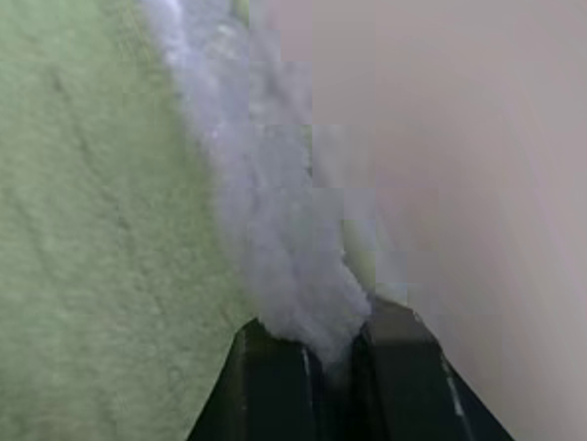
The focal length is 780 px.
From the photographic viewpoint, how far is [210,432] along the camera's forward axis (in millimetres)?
70

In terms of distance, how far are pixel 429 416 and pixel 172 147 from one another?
0.195 feet

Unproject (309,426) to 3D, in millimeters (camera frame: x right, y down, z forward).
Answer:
(1, 18, 68)

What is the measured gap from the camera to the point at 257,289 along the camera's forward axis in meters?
0.08

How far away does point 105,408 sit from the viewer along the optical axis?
0.10m

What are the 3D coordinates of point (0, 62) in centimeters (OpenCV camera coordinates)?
(-4.4, -2.4, 11.7)

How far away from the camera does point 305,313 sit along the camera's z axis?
0.08 metres

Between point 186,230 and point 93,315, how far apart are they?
0.057 feet

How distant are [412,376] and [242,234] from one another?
26 millimetres

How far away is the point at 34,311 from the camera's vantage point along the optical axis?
4.15 inches

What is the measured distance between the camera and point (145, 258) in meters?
0.11

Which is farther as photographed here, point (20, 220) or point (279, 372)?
point (20, 220)

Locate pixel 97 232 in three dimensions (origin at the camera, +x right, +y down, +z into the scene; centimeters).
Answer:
(-2.8, 0.2, 11.0)

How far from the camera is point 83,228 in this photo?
0.11 meters

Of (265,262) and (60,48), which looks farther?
(60,48)

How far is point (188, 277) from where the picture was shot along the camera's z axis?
107 mm

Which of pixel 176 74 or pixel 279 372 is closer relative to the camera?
pixel 279 372

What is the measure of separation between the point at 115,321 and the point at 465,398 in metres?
0.05

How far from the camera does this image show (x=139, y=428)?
102 millimetres

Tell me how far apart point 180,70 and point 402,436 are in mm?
56
